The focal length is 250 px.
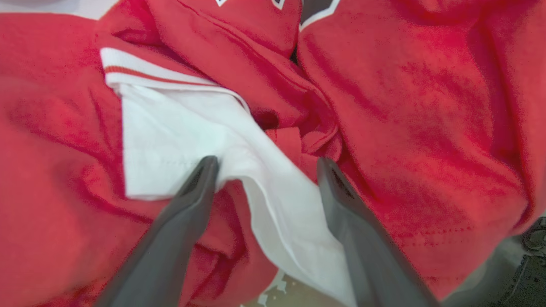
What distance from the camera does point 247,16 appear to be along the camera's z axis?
0.430 feet

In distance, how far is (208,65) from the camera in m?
0.120

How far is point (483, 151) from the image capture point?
0.343 feet

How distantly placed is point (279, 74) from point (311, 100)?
2.1 cm

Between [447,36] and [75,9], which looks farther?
[75,9]

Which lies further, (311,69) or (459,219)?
(311,69)

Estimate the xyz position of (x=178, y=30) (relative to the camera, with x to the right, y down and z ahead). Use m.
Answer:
(-0.045, -0.059, 0.114)

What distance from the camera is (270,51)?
0.420 ft

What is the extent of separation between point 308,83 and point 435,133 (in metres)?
0.061

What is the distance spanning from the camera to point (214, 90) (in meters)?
0.118

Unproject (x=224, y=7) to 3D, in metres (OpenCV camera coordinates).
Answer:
(-0.026, -0.077, 0.128)

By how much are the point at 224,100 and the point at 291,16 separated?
6.5 cm

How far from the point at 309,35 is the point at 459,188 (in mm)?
98

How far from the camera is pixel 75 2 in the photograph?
12.4cm

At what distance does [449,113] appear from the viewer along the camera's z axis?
106 mm

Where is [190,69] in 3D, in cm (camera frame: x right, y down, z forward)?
(-4.1, -4.2, 12.1)

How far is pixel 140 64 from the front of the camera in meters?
0.107

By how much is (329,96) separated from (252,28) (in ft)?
0.182

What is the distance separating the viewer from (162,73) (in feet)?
0.370
